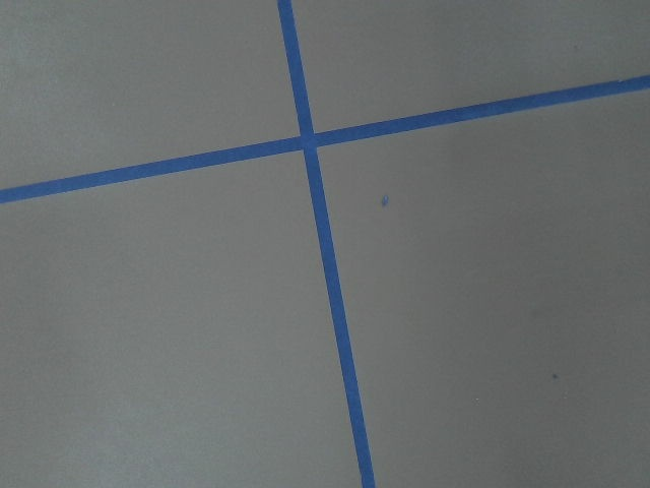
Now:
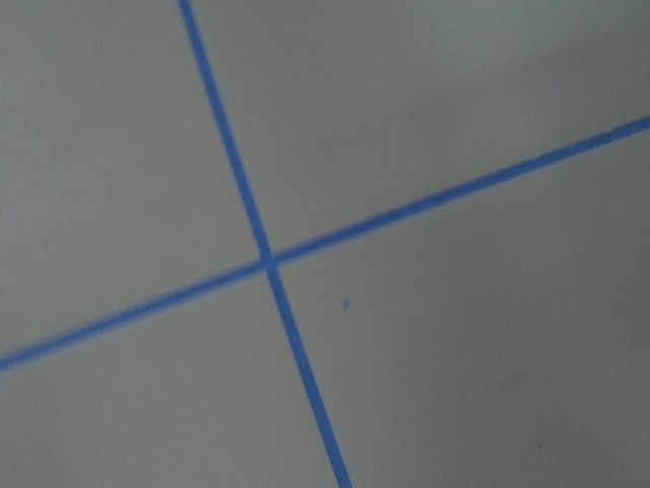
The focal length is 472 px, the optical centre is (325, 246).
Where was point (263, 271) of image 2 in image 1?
[301, 148]
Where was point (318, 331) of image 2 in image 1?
[349, 223]
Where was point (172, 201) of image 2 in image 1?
[209, 50]
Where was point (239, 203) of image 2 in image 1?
[285, 66]
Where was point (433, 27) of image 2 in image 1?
out of view
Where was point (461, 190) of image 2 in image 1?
[534, 96]
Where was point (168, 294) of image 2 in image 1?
[192, 154]
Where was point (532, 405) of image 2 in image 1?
[557, 336]
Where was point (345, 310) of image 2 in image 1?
[382, 205]
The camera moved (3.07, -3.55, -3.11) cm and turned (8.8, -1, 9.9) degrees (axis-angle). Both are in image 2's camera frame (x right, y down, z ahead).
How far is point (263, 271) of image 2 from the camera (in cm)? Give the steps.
Match in image 1: (301, 148)
Lens distortion: small
With the camera's turn undone = (301, 148) rotated by (-8.8, 1, -9.9) degrees = (300, 226)
Disparity in y = 226 - 271 = -45 px
Pixels from centre = 226 - 246 = -20 px
Depth = (focal length * move down - pixels from centre * move ahead) / disparity = (472 * (-3.55) - (-20) * (-3.11)) / (-45) = (-1675.6 - 62.2) / (-45) = -1737.8 / (-45) = 38.6 cm
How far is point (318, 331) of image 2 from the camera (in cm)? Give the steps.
Match in image 1: (349, 223)
Lens distortion: small
With the camera's turn undone = (349, 223) rotated by (-8.8, 1, -9.9) degrees = (359, 291)
Disparity in x = 359 - 318 = 41 px
Pixels from centre = 359 - 325 = 34 px
Depth = (focal length * move right - pixels from centre * move ahead) / disparity = (472 * 3.07 - 34 * (-3.11)) / 41 = (1449.04 - (-105.74)) / 41 = 1554.78 / 41 = 37.9 cm
